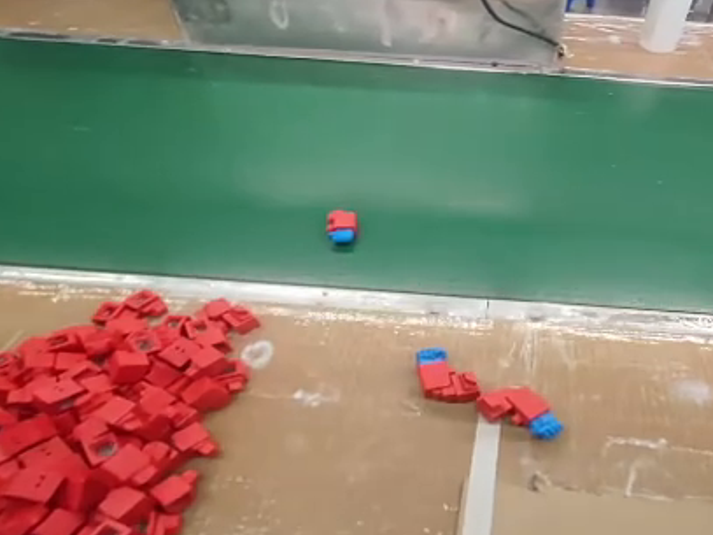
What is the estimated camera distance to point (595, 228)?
2.919ft

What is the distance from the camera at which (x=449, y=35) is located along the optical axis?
2.728 feet

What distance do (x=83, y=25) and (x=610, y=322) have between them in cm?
111.5

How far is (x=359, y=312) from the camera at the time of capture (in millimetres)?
468

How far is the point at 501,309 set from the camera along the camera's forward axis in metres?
0.450

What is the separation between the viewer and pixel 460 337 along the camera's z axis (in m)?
0.431

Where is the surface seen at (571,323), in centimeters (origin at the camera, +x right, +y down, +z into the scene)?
(17.2, 6.0, 42.8)

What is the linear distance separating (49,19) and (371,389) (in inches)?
44.38

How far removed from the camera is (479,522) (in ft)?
1.063

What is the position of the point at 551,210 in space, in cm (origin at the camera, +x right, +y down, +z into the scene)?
(33.1, -12.7, 90.6)

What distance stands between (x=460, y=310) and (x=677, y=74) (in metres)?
0.708

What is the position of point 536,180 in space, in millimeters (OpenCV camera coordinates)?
(299, -191, 888)

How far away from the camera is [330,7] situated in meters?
0.858

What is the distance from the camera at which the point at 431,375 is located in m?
0.391

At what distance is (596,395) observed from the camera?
14.70 inches
